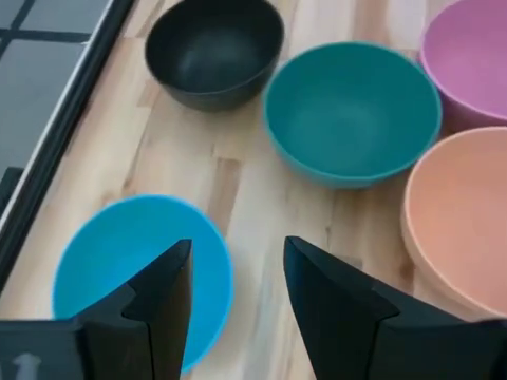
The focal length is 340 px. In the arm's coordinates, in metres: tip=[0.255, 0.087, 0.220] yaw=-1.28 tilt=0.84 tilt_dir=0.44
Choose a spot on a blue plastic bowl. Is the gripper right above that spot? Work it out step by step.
Blue plastic bowl: at (136, 227)
Spot straight below the gripper: (261, 329)
Offset right in the picture ≈ -0.106 m
Offset up in the picture ≈ 0.087 m
Picture right, in the arm's axes = (cos(yaw), sin(yaw)) = (cos(-1.28), sin(-1.28)) = (0.287, -0.958)
Picture up, in the arm's axes = (-sin(yaw), cos(yaw)) = (0.958, 0.287)
Move = offset right × picture right + offset up × picture up = -0.106 × (0.287, -0.958) + 0.087 × (0.958, 0.287) = (0.053, 0.127) m
New position = tip + move = (0.255, 0.087) + (0.053, 0.127) = (0.308, 0.214) m
Distance to move = √(0.053² + 0.127²) = 0.138 m
Lined up (within 0.02 m)? 0.138 ≥ 0.02, so no
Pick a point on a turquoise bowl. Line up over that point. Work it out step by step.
Turquoise bowl: at (353, 101)
Spot straight below the gripper: (261, 329)
Offset right in the picture ≈ 0.118 m
Offset up in the picture ≈ 0.224 m
Picture right, in the arm's axes = (cos(yaw), sin(yaw)) = (cos(-1.28), sin(-1.28)) = (0.287, -0.958)
Picture up, in the arm's axes = (-sin(yaw), cos(yaw)) = (0.958, 0.287)
Move = offset right × picture right + offset up × picture up = 0.118 × (0.287, -0.958) + 0.224 × (0.958, 0.287) = (0.248, -0.049) m
New position = tip + move = (0.255, 0.087) + (0.248, -0.049) = (0.503, 0.038) m
Distance to move = √(0.248² + (-0.049)²) = 0.253 m
Lined up before the move (within 0.02 m)? 0.253 ≥ 0.02, so no
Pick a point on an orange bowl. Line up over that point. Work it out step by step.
Orange bowl: at (470, 212)
Spot straight below the gripper: (261, 329)
Offset right in the picture ≈ 0.202 m
Offset up in the picture ≈ 0.095 m
Picture right, in the arm's axes = (cos(yaw), sin(yaw)) = (cos(-1.28), sin(-1.28)) = (0.287, -0.958)
Picture up, in the arm's axes = (-sin(yaw), cos(yaw)) = (0.958, 0.287)
Move = offset right × picture right + offset up × picture up = 0.202 × (0.287, -0.958) + 0.095 × (0.958, 0.287) = (0.149, -0.166) m
New position = tip + move = (0.255, 0.087) + (0.149, -0.166) = (0.404, -0.079) m
Distance to move = √(0.149² + (-0.166)²) = 0.223 m
Lined up before the move (within 0.02 m)? 0.223 ≥ 0.02, so no
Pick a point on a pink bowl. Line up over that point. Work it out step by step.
Pink bowl: at (480, 52)
Spot straight below the gripper: (261, 329)
Offset right in the picture ≈ 0.257 m
Offset up in the picture ≈ 0.268 m
Picture right, in the arm's axes = (cos(yaw), sin(yaw)) = (cos(-1.28), sin(-1.28)) = (0.287, -0.958)
Picture up, in the arm's axes = (-sin(yaw), cos(yaw)) = (0.958, 0.287)
Move = offset right × picture right + offset up × picture up = 0.257 × (0.287, -0.958) + 0.268 × (0.958, 0.287) = (0.331, -0.169) m
New position = tip + move = (0.255, 0.087) + (0.331, -0.169) = (0.586, -0.082) m
Distance to move = √(0.331² + (-0.169)²) = 0.372 m
Lined up before the move (within 0.02 m)? 0.372 ≥ 0.02, so no
